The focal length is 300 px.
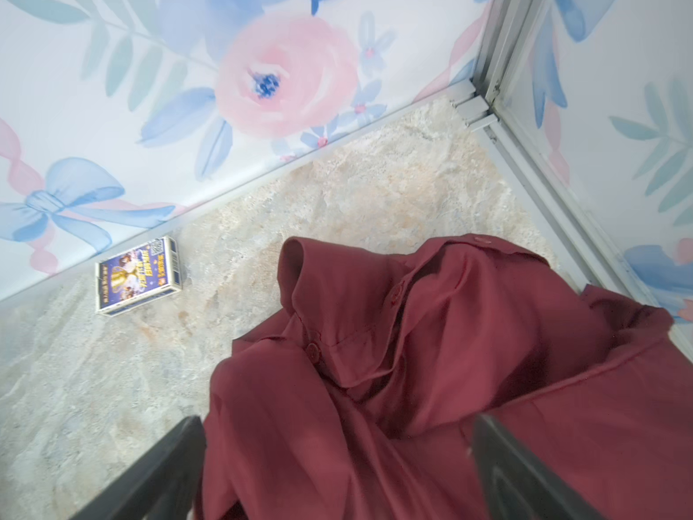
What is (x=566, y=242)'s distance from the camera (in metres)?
0.292

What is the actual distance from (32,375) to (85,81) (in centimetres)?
30.8

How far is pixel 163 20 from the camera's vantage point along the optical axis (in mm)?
217

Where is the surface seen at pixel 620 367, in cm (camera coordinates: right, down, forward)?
(16.0, 5.9, 17.8)

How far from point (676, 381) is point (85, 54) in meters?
0.432

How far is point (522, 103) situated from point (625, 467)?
35.6cm

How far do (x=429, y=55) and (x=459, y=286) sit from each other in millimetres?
269

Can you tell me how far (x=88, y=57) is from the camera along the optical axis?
0.217 metres

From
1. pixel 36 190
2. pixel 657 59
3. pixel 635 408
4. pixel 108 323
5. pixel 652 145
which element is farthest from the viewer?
pixel 108 323

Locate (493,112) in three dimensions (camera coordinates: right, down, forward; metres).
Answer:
(0.177, -0.167, 0.367)

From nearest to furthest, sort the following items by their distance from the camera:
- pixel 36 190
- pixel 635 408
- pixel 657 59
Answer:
pixel 635 408, pixel 657 59, pixel 36 190

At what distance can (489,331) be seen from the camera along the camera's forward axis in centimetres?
18.8

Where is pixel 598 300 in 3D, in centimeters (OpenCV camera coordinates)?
(21.7, 3.3, 26.3)

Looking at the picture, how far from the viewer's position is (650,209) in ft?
0.908

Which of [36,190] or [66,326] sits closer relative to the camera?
[36,190]

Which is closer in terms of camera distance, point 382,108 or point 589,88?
point 589,88

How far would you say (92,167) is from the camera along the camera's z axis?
286 mm

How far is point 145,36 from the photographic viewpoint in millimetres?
221

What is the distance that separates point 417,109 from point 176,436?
0.373 m

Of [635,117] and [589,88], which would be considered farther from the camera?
[589,88]

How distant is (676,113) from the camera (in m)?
0.230

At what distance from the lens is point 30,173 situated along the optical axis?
0.267 meters

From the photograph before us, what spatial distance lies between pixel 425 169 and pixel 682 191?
0.205 m
